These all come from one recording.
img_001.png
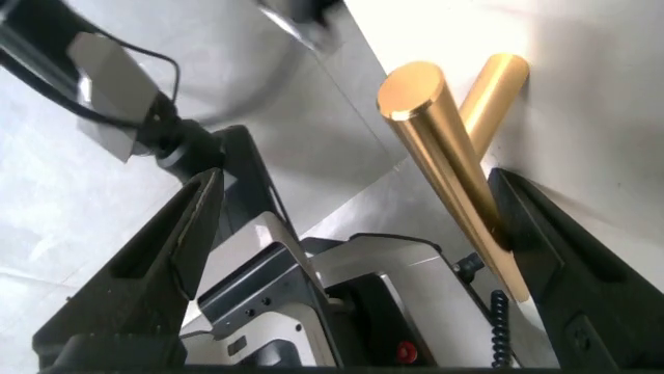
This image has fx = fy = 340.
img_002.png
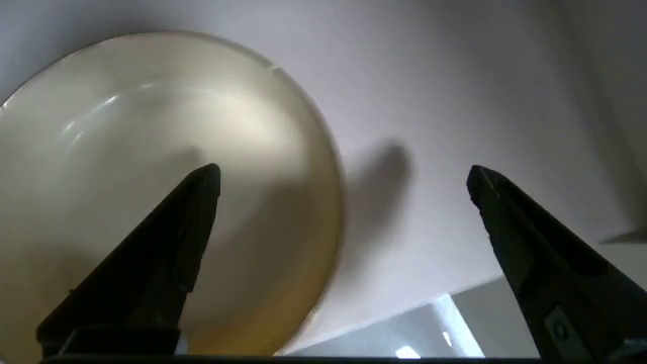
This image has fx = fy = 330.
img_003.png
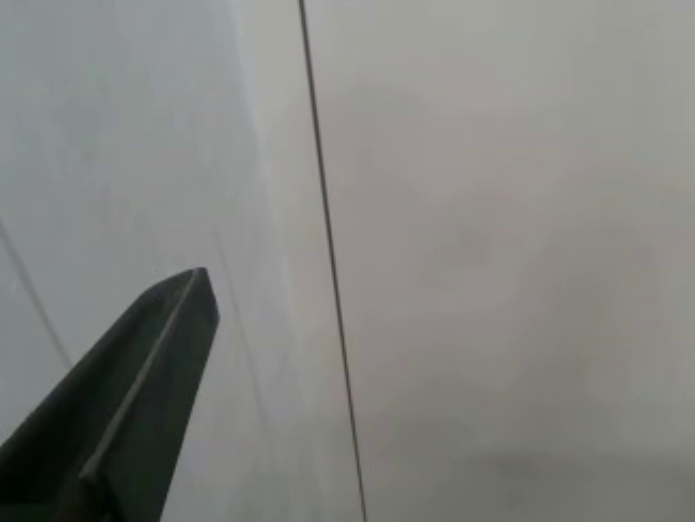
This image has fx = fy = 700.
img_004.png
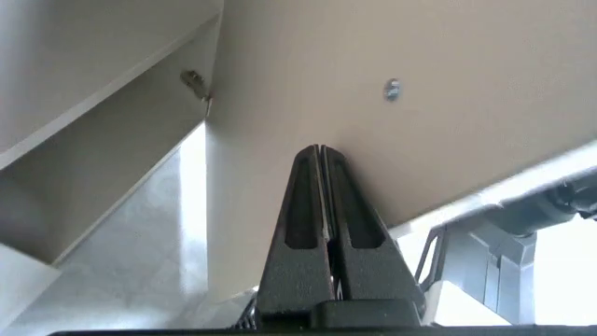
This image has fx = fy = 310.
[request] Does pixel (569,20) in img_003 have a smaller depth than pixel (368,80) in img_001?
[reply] yes
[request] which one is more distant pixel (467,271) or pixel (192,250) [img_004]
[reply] pixel (192,250)
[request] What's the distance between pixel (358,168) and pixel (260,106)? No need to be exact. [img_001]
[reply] 0.29 metres
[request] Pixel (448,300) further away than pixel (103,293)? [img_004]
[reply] no
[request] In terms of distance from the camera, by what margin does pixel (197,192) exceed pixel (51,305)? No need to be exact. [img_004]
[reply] 0.19 metres
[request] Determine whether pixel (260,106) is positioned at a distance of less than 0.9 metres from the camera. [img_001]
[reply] yes
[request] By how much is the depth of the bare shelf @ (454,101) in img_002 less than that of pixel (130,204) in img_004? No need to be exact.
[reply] 0.50 metres
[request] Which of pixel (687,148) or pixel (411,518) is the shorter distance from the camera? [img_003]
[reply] pixel (687,148)
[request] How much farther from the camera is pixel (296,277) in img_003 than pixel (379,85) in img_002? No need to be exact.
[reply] 0.26 metres
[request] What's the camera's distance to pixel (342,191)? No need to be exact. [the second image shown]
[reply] 0.15 metres
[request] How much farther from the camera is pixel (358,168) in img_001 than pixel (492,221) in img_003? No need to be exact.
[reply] 0.46 metres
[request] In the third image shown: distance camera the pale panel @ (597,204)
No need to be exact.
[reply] 0.37 metres
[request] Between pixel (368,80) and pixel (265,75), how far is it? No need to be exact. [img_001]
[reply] 0.20 metres
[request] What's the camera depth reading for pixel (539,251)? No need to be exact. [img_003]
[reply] 0.39 metres
